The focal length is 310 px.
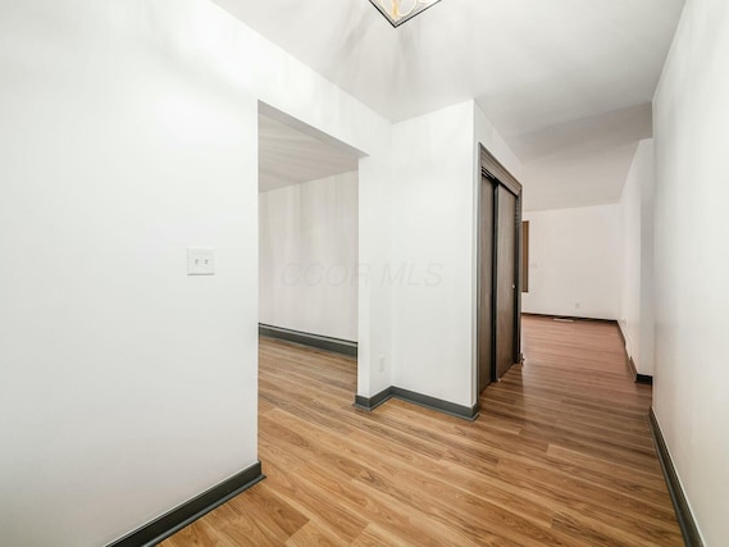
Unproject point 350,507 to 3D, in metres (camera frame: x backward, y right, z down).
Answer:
(-1.51, -0.07, 1.14)

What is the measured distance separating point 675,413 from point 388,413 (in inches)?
67.5

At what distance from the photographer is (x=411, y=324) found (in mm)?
2689

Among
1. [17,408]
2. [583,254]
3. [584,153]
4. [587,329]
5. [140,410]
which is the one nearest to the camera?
[17,408]

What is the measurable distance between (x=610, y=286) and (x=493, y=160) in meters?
5.47

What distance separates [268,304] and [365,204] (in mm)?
3249

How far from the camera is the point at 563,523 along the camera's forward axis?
56.0 inches

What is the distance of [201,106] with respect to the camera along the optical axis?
4.68 ft

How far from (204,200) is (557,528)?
218 centimetres

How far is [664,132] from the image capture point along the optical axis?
6.58ft

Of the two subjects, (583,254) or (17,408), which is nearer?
(17,408)

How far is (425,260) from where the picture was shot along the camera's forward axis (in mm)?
2604

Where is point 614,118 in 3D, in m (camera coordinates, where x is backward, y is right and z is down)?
(-2.73, 2.17, -1.35)

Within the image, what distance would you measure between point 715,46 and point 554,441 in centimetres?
217

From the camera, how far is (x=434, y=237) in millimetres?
2553

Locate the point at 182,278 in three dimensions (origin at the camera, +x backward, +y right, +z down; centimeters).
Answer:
(-137, -81, 2)

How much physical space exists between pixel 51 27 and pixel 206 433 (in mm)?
1683

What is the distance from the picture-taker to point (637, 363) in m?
3.20

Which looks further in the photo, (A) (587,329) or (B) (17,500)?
(A) (587,329)

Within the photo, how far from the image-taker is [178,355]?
137 cm

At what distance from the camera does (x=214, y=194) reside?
1.48 m

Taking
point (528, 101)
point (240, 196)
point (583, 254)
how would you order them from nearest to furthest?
point (240, 196)
point (528, 101)
point (583, 254)

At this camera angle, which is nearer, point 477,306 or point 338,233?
point 477,306
